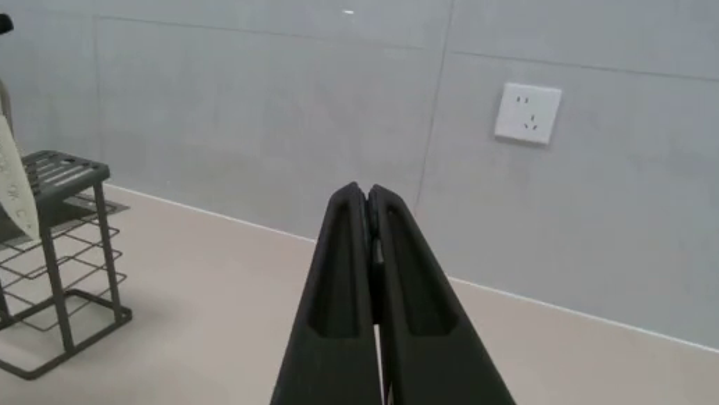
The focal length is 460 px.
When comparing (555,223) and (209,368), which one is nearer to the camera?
(209,368)

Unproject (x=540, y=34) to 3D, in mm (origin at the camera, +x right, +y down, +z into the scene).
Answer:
(255, -238, 656)

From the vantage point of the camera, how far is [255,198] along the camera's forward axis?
93.2 centimetres

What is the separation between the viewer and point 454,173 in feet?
2.499

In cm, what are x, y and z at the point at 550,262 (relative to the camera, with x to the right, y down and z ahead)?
(30.6, 9.7, 74.3)

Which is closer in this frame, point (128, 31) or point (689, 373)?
point (689, 373)

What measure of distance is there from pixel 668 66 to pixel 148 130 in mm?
959

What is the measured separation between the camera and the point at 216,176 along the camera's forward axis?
0.955m

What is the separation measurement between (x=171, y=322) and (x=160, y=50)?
23.74 inches

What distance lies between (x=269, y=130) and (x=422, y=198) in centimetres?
32.3

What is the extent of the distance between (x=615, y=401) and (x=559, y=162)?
333mm

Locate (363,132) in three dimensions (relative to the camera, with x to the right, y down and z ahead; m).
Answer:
(0.006, -0.122, 0.802)

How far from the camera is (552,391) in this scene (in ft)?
1.867

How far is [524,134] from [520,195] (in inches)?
3.83

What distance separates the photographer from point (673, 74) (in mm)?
612

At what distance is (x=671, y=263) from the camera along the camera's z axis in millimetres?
680

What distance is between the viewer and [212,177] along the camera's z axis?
96.1 centimetres

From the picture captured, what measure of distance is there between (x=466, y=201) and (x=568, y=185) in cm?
15.4

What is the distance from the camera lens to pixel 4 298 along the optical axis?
52.8 centimetres

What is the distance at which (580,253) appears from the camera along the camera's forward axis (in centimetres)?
72.2
